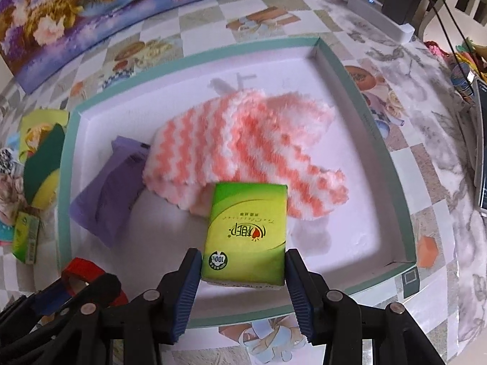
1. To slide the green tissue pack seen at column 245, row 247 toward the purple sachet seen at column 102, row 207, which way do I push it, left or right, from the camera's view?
Left
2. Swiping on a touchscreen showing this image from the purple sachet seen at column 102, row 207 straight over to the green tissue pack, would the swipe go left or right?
Right
